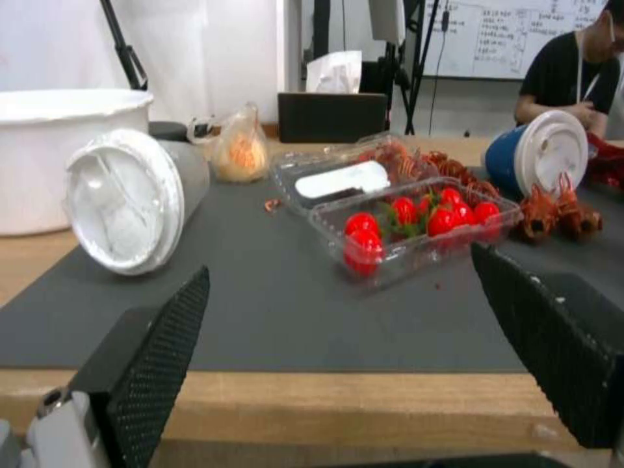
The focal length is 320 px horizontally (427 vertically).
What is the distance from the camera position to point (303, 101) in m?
0.658

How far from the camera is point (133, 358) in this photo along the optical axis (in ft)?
0.252

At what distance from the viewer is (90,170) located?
0.772 ft

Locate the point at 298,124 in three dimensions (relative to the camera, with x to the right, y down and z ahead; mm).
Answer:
(-25, -180, 673)

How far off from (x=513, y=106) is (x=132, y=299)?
3.152 m

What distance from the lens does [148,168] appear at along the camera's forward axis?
0.789 ft

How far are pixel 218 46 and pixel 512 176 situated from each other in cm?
60.5

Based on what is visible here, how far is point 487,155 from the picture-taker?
0.482 metres

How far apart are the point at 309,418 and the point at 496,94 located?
3.061 meters

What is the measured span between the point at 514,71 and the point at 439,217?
2729mm

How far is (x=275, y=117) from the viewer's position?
0.747 meters

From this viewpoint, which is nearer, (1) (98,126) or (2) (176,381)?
(2) (176,381)

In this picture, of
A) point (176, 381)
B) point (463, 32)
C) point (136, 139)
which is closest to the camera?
point (176, 381)

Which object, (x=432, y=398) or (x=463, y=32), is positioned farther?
(x=463, y=32)

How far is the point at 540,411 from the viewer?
170 millimetres

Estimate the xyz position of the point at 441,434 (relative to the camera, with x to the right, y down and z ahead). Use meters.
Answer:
(0.071, 0.080, 0.172)

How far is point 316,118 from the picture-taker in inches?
26.42

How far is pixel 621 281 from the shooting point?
27.4cm

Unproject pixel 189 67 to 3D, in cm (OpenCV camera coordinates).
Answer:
(-28.8, -30.5, 75.1)

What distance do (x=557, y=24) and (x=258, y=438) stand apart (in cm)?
306.5

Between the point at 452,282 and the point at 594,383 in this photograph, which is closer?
the point at 594,383

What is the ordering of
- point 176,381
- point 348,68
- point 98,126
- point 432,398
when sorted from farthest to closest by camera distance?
point 348,68 → point 98,126 → point 432,398 → point 176,381

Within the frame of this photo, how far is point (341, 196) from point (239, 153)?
163mm
